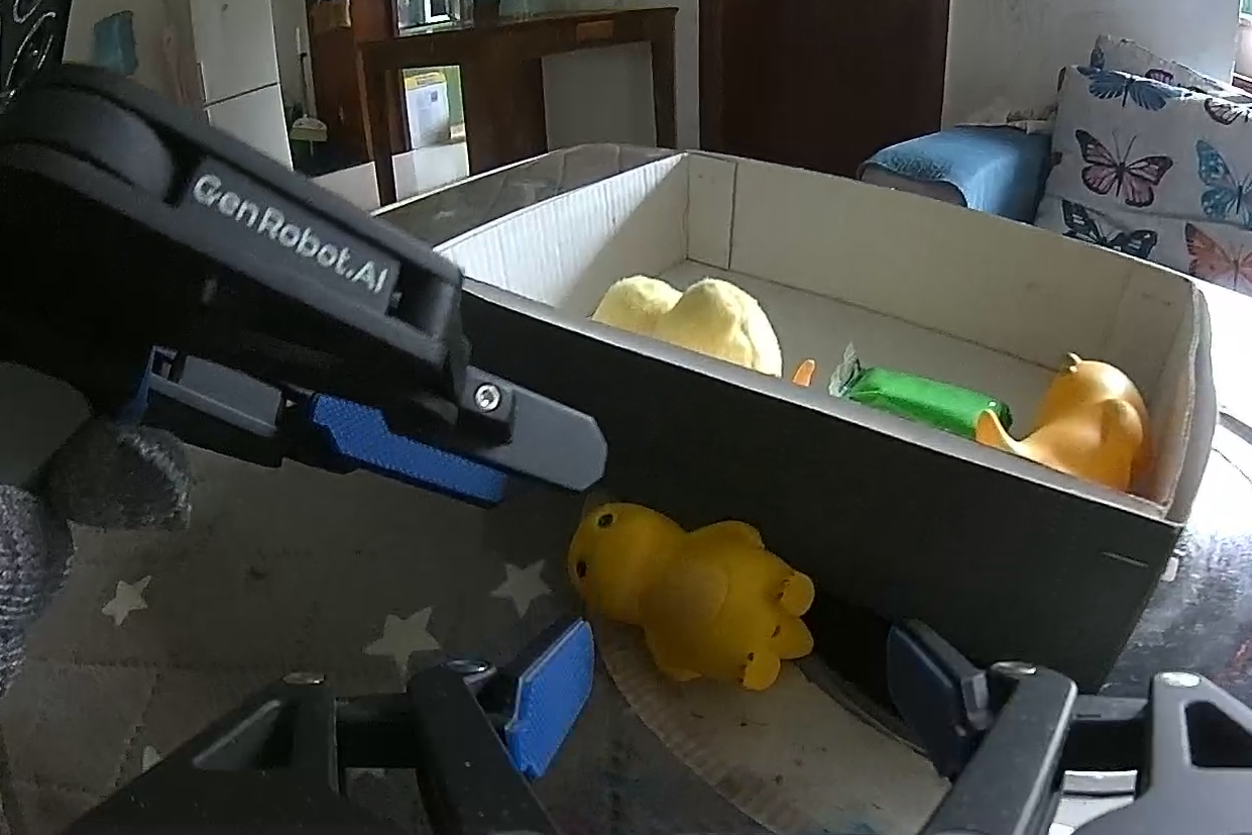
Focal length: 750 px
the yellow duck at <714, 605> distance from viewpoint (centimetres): 18.7
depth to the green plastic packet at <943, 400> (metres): 0.264
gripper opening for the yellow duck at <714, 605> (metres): 0.042
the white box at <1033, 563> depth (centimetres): 18.3
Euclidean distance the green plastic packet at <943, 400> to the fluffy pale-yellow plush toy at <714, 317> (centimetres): 8.8
